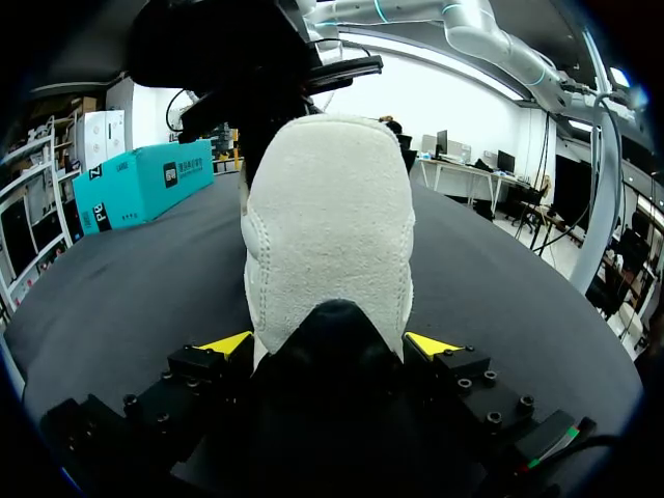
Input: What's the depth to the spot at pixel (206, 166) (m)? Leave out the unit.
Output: 0.584
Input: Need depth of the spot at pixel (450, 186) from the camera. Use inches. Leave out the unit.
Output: 130.8
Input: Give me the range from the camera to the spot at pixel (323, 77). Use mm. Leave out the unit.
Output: 91
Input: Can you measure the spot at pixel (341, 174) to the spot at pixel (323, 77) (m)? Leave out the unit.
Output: 0.073
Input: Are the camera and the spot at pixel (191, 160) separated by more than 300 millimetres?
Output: yes
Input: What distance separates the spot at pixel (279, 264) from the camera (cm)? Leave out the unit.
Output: 7.5
